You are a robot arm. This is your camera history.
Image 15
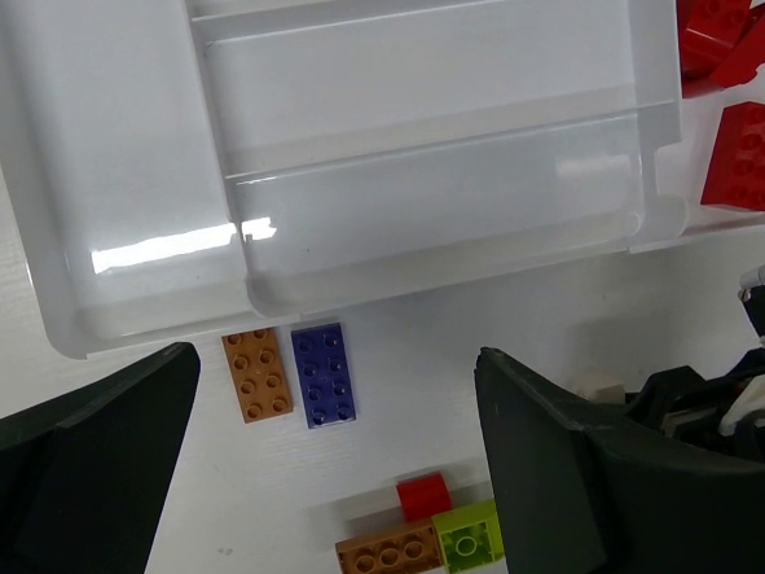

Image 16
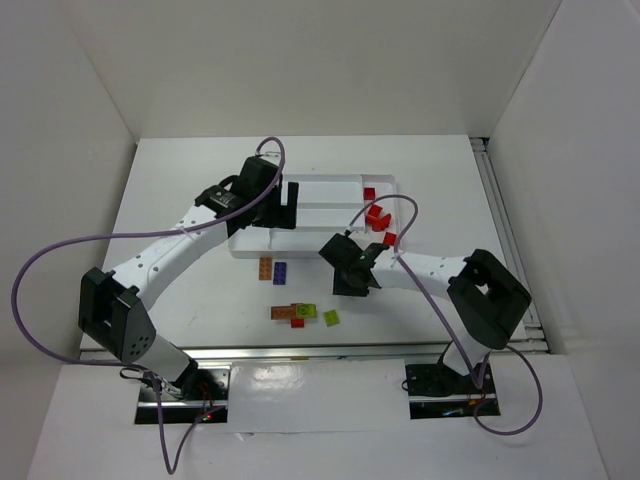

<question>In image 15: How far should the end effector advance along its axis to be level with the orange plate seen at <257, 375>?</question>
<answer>around 82 millimeters</answer>
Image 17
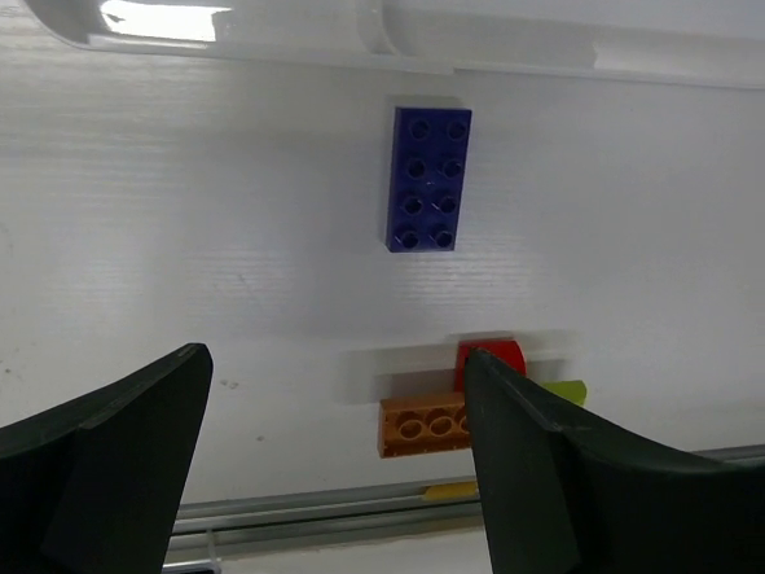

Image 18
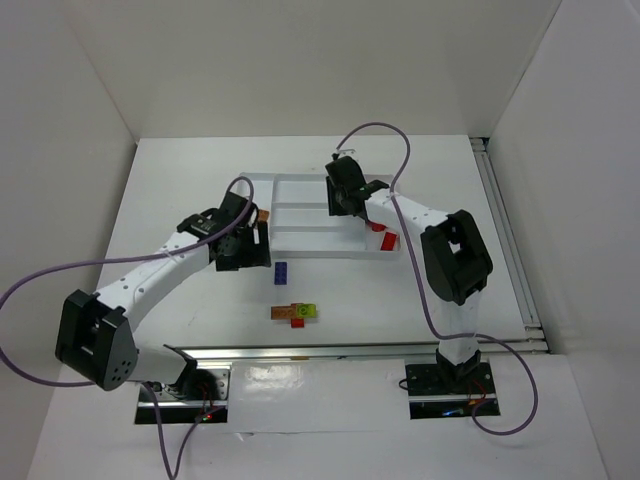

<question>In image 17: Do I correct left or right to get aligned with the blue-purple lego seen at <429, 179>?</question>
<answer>right</answer>
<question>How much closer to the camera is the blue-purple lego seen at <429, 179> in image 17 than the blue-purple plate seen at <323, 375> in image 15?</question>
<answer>99 millimeters</answer>
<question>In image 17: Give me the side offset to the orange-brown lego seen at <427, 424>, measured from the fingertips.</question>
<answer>right by 45 millimeters</answer>
